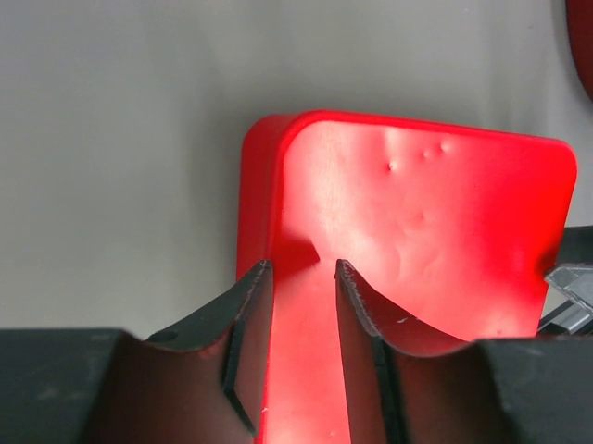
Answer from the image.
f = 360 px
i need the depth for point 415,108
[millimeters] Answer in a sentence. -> It's about 234 millimetres away.
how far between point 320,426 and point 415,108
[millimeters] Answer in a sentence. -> They're about 195 millimetres apart.
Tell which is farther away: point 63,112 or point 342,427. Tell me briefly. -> Looks like point 342,427.
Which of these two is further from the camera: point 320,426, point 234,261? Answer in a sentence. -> Point 234,261, it's more distant.
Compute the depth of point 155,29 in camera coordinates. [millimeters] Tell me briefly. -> Looks like 162 millimetres.
